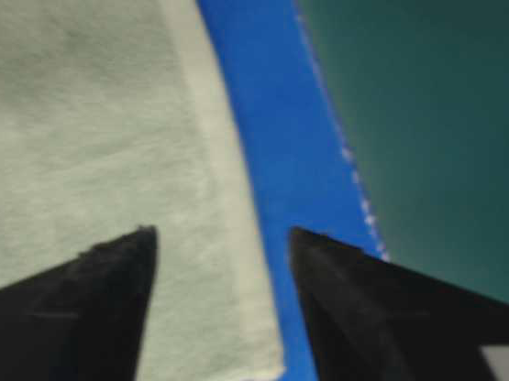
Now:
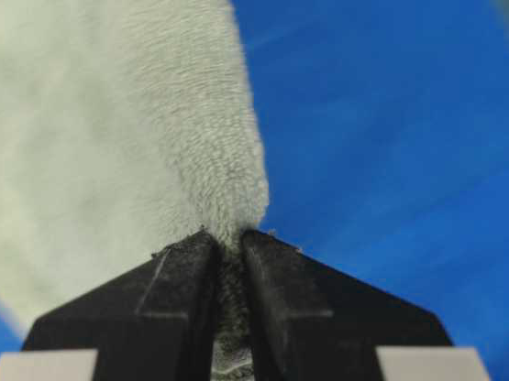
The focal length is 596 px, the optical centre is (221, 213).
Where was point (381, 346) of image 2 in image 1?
on the gripper
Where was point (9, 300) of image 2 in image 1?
out of view
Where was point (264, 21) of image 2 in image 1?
out of view
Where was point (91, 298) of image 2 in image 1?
on the gripper
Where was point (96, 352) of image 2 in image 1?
on the gripper
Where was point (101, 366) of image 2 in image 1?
on the gripper
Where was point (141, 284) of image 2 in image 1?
on the gripper
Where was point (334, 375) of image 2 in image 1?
on the gripper
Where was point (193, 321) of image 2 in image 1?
on the gripper
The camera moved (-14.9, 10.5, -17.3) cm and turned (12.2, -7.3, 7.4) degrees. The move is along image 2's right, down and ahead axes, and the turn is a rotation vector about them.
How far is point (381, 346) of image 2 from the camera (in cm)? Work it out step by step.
Match in image 1: it moves with the camera, so can't triangulate
Depth ≈ 8.0 cm
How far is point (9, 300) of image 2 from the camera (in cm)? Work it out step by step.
Match in image 1: out of view, so can't triangulate
Depth ≈ 39.5 cm
